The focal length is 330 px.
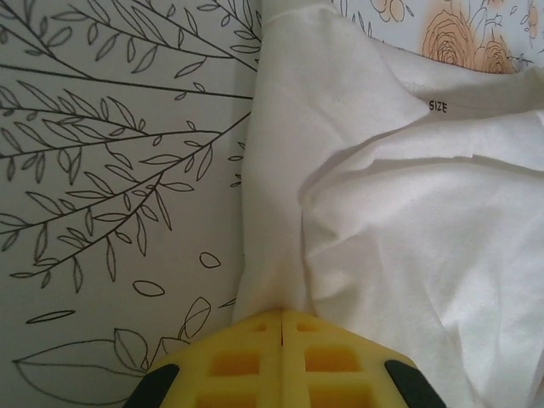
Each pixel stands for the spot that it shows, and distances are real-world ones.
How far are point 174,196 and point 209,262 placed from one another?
1.9 cm

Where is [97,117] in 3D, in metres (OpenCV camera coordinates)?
(-0.036, -0.018, 0.067)

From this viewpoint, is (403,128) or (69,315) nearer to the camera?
(69,315)

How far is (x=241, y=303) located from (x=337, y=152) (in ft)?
0.168

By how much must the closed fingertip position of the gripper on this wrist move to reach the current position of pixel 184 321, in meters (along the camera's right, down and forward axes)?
(-0.024, -0.006, -0.013)

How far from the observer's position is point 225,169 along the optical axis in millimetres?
84

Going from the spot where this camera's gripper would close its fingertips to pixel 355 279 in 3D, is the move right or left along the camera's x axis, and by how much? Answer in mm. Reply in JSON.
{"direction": "right", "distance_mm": 23}

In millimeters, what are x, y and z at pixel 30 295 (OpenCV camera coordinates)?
(-47, 17, 63)

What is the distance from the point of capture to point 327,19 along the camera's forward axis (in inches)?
3.58

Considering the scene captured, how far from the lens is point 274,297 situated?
0.089 m

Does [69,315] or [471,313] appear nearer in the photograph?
[69,315]

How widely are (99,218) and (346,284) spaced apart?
69 millimetres

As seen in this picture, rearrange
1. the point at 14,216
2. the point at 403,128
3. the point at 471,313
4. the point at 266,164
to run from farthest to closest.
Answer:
the point at 471,313 → the point at 403,128 → the point at 266,164 → the point at 14,216

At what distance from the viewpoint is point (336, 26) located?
0.302ft

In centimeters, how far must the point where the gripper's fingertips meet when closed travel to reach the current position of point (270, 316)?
1.0

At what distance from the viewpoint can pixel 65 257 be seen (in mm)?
66

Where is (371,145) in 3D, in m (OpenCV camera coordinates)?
(0.030, -0.019, 0.105)

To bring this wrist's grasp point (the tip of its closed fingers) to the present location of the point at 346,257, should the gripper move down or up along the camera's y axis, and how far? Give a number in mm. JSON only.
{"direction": "up", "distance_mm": 18}

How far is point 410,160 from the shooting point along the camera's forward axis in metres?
0.115

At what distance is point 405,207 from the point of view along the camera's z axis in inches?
4.55

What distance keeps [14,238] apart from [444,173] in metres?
0.130

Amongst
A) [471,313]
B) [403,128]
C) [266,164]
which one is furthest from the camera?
[471,313]

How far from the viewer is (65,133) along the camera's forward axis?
0.064 m

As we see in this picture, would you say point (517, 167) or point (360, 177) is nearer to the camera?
point (360, 177)

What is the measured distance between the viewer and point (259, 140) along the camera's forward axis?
0.086m

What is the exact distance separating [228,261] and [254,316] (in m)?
0.016
